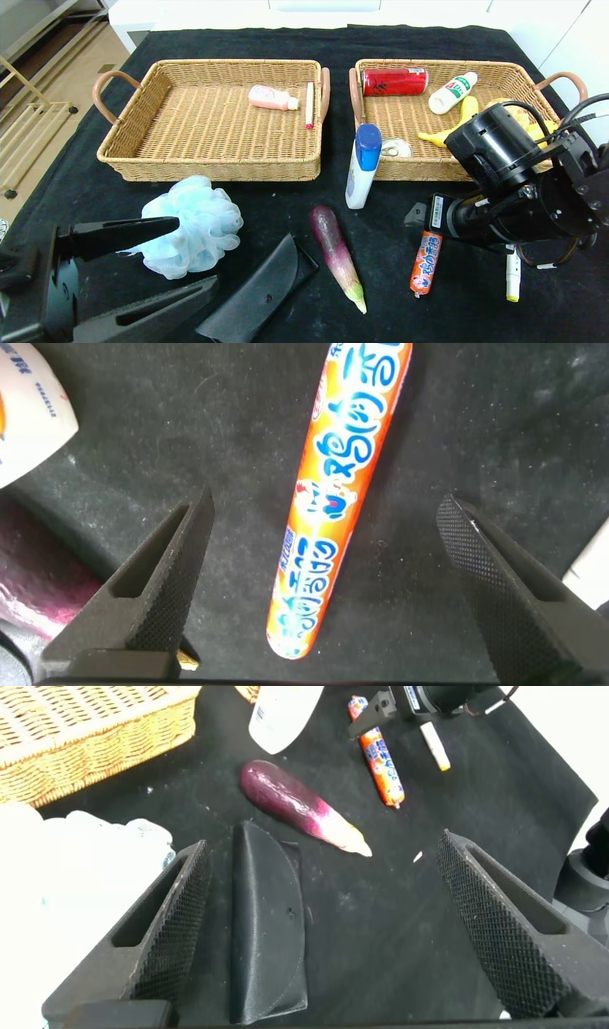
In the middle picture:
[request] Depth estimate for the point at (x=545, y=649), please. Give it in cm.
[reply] Close to 6.9 cm.
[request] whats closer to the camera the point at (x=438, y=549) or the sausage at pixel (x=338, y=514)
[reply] Going with the sausage at pixel (x=338, y=514).
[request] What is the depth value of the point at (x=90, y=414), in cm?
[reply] It's about 14.1 cm away.
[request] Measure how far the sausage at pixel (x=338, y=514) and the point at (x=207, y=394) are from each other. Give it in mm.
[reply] Close to 74 mm.
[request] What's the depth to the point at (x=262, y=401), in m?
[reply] Approximately 0.127 m.
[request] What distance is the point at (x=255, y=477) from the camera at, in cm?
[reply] Depth: 14.4 cm.
